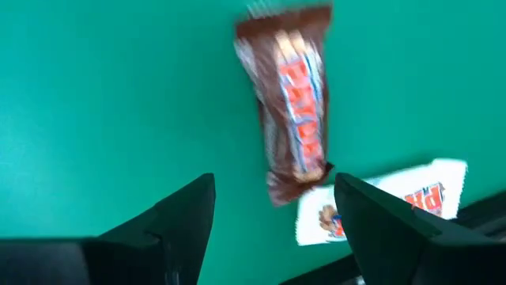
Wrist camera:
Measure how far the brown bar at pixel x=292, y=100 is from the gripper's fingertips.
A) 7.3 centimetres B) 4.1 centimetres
B)
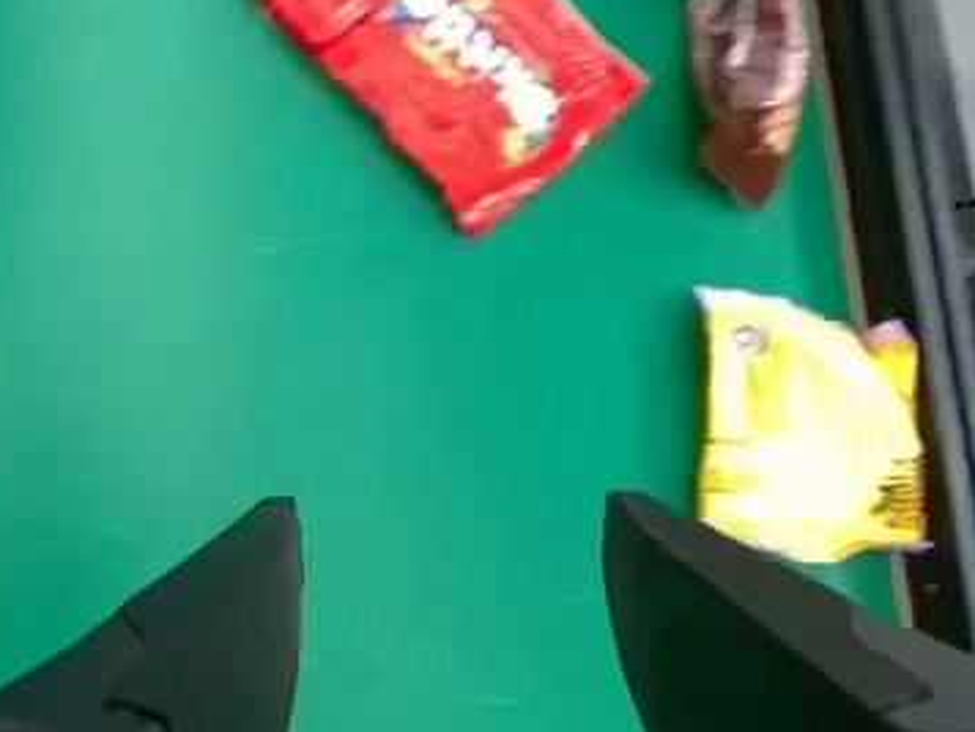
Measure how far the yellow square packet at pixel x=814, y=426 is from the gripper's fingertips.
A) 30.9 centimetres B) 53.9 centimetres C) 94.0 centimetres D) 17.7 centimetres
D)
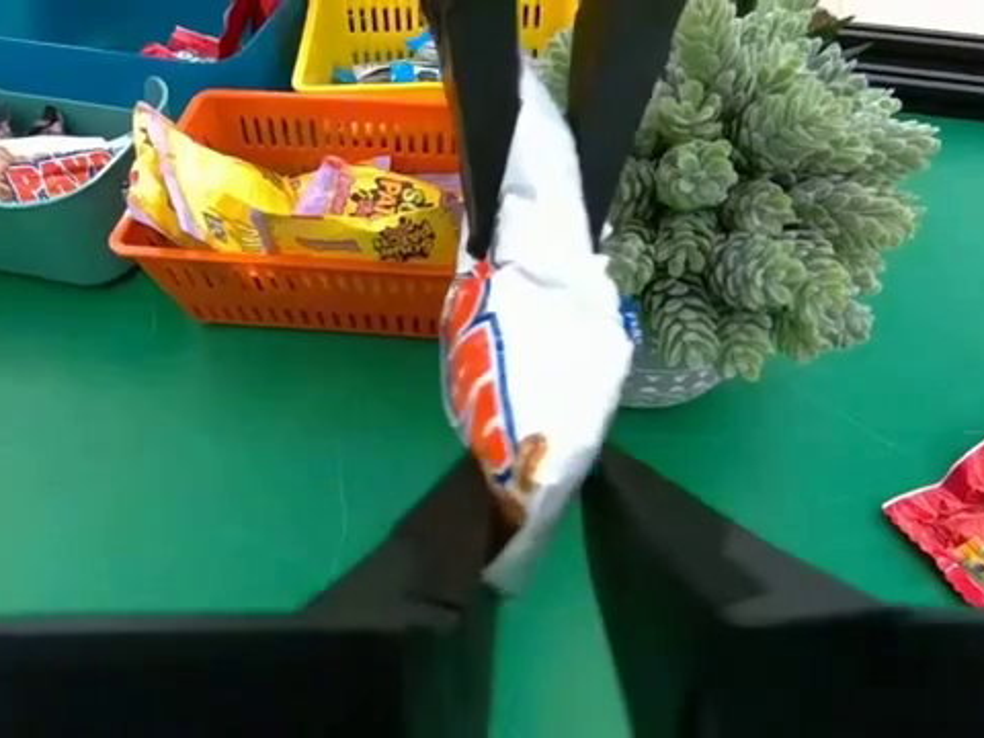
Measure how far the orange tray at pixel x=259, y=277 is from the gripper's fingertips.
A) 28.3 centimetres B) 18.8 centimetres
B)
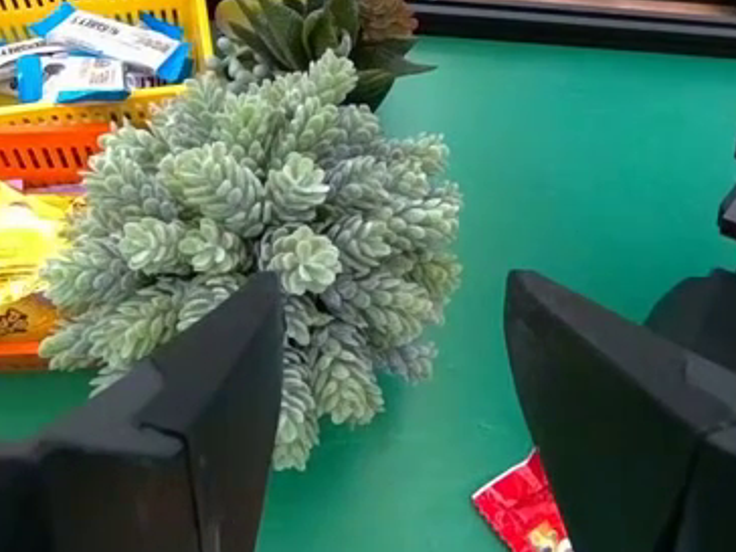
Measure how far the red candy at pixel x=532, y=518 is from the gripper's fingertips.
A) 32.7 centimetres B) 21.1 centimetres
B)
